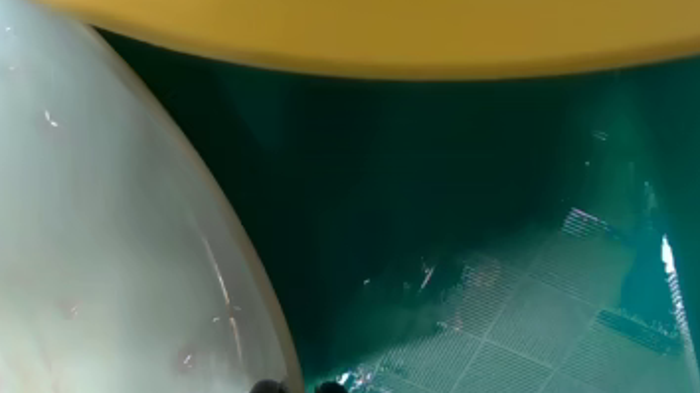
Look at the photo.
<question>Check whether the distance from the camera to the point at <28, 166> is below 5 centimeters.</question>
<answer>no</answer>
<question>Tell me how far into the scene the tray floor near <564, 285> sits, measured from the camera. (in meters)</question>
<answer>0.104 meters</answer>
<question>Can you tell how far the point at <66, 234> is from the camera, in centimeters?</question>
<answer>10.0 centimeters</answer>
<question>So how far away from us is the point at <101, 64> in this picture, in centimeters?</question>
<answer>9.2 centimeters</answer>
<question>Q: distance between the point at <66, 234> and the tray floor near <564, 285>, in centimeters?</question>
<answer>8.0 centimeters</answer>
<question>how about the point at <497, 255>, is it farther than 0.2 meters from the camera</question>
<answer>no</answer>
